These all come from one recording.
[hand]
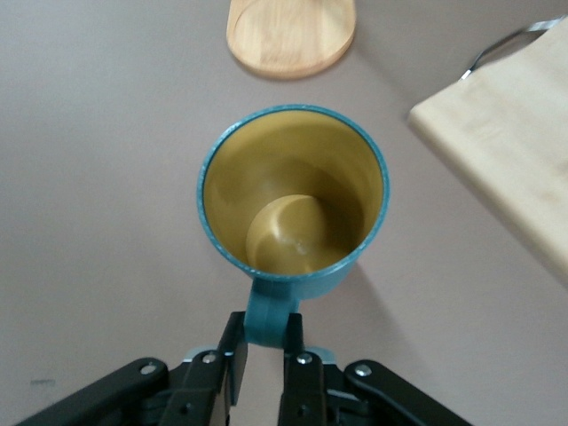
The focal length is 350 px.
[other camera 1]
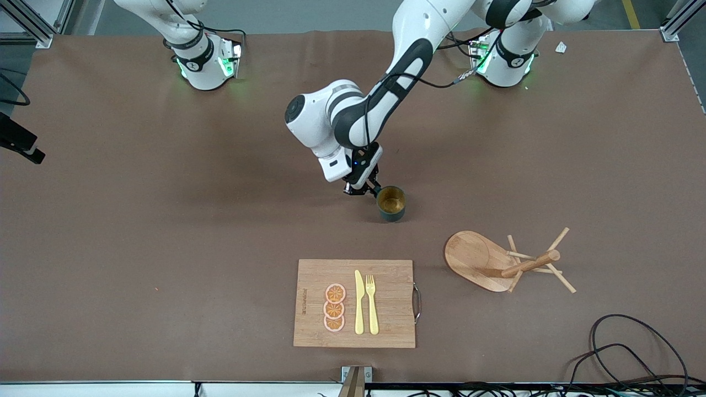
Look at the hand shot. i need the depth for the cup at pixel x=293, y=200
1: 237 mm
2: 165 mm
1
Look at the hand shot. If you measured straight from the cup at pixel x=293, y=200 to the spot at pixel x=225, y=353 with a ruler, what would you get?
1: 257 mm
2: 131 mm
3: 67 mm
2
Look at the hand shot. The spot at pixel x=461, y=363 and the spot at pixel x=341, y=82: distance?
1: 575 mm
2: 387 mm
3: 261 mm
3
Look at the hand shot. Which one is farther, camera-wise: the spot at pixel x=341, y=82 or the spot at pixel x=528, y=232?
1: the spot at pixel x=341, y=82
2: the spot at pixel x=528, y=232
1
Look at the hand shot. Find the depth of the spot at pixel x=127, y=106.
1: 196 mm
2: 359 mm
2
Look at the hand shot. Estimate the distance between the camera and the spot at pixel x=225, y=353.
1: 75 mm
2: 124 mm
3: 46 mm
2
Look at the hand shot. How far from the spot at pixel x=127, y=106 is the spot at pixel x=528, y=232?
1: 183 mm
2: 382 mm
2
